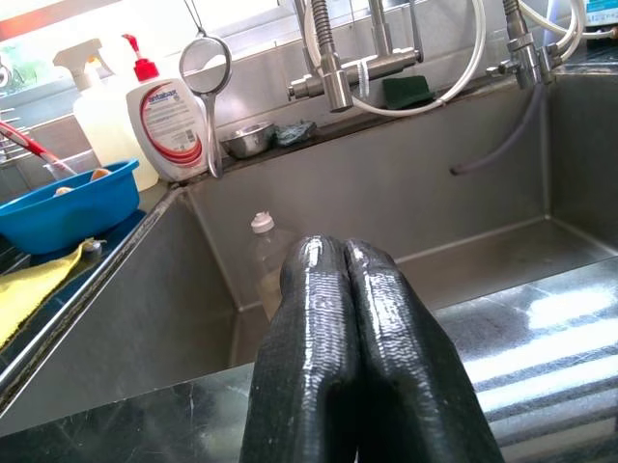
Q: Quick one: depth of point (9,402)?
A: 7.8 inches
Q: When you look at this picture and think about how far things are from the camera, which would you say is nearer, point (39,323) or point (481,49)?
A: point (39,323)
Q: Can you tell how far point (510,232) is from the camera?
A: 24.0 inches
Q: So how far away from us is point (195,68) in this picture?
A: 21.6 inches
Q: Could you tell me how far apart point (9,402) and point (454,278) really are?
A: 20.1 inches
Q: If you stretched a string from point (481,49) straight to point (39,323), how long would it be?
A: 23.5 inches
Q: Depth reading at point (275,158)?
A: 21.7 inches
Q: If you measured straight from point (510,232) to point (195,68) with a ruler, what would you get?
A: 21.1 inches
